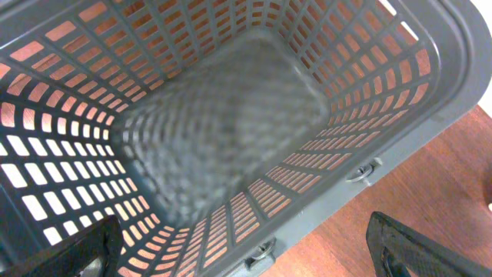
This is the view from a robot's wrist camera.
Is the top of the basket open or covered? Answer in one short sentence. The top of the basket is open.
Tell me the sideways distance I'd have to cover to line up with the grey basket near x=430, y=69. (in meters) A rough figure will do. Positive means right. 0.18
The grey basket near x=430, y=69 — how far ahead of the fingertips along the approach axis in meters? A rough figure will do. 0.18
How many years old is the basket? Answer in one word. Unknown
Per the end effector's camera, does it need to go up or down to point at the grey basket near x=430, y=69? up
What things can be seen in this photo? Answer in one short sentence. There is a grey plastic basket with slotted sides on a brown wooden floor, with dark gripper fingers at the bottom edge.
